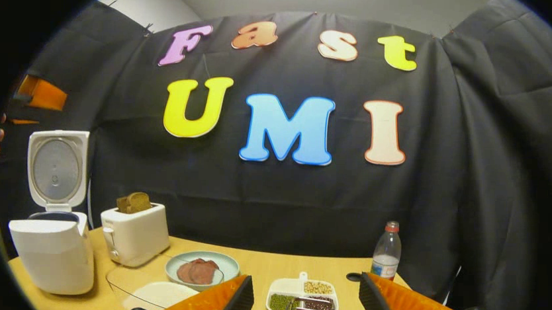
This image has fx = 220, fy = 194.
- How far is it from the point at <407, 160> over to the point at <139, 163> in meters? Roughly is fine.
- 1.14 metres
- Locate a white tray with one point.
- <162, 294>
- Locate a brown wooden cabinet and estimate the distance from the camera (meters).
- brown wooden cabinet not found
- Point to a white toaster, then give the depth in meters.
- <136, 234>, 0.44 metres
- Estimate depth: the point at <383, 65>. In meters, please. Roughly is fine.
- 0.83 metres
